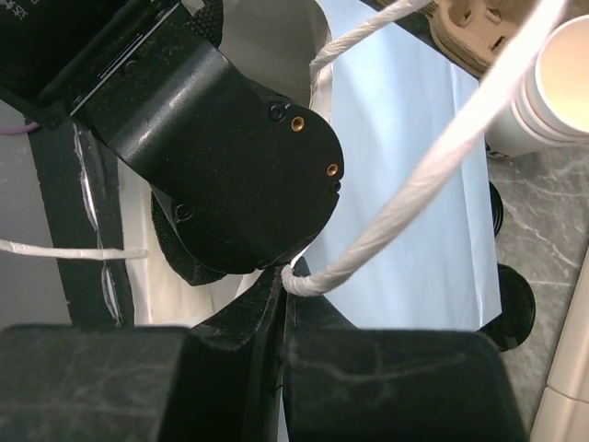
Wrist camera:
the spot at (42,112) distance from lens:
125 millimetres
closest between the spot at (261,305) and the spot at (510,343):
the spot at (261,305)
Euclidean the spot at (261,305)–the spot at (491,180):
380 millimetres
